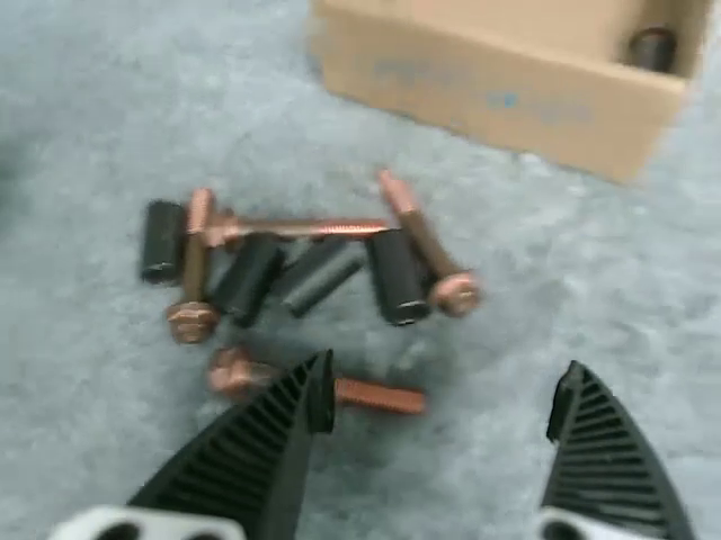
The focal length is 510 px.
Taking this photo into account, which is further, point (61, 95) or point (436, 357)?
point (61, 95)

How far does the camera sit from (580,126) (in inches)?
7.95

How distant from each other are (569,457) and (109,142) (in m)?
0.247

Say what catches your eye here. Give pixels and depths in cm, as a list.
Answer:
- box (508, 95): 20.6 cm

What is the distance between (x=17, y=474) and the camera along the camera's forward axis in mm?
176

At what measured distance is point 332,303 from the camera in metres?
0.198

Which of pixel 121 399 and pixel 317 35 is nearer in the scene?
pixel 121 399

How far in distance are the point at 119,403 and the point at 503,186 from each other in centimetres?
17.4

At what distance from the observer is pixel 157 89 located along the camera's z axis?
264 millimetres

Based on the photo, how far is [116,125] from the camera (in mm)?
254

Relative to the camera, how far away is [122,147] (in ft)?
0.809

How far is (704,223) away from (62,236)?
269mm

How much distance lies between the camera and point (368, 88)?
239 millimetres

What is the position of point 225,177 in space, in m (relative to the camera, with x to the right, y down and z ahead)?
(-0.067, -0.043, 0.233)

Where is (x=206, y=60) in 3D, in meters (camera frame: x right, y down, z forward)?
(-0.089, -0.113, 0.273)

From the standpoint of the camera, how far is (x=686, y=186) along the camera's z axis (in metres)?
0.213

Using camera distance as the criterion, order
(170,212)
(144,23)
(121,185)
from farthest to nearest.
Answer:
(144,23) → (121,185) → (170,212)

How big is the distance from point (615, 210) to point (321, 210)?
0.122 m
